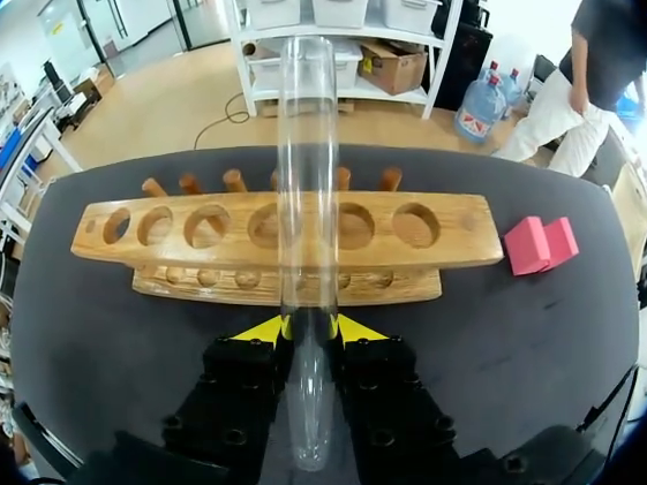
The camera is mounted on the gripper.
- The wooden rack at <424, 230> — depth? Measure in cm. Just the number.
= 10.3
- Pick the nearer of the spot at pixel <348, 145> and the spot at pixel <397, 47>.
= spot at pixel <348, 145>
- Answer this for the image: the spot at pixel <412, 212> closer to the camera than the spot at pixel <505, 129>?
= Yes
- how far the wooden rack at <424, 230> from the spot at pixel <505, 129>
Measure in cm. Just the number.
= 213.0
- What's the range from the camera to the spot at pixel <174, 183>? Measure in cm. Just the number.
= 20.9
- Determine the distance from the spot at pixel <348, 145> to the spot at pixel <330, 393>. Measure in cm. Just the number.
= 21.6
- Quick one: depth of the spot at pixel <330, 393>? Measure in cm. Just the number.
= 8.8
